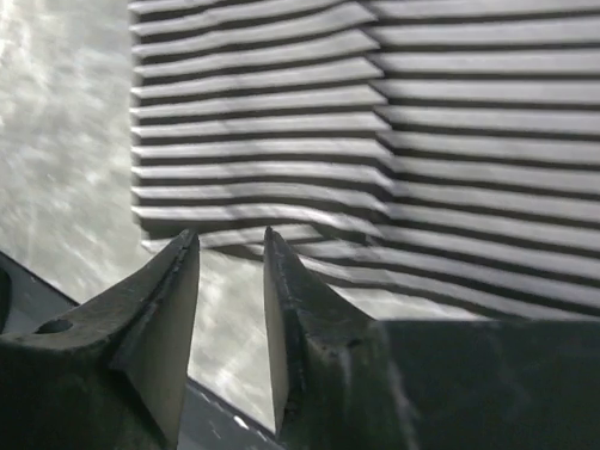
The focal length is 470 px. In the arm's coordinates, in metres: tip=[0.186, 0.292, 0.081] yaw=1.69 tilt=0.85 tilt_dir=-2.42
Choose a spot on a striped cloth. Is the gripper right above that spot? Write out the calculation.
Striped cloth: at (378, 80)
Where the gripper would land: (322, 200)
Gap right in the image ≈ 0.022 m
Gap up in the image ≈ 0.052 m
Image right, in the arm's axes = (cos(yaw), sin(yaw)) = (cos(1.69), sin(1.69)) = (-0.119, 0.993)
Image up, in the arm's axes = (-sin(yaw), cos(yaw)) = (-0.993, -0.119)
Move = gap right · image right + gap up · image up = 0.022 · (-0.119, 0.993) + 0.052 · (-0.993, -0.119) = (-0.054, 0.016) m
New position = tip + move = (0.186, 0.292) + (-0.054, 0.016) = (0.132, 0.308) m
Distance to move = √((-0.054)² + 0.016²) = 0.056 m
Lined up (within 0.02 m)? 0.056 ≥ 0.02, so no
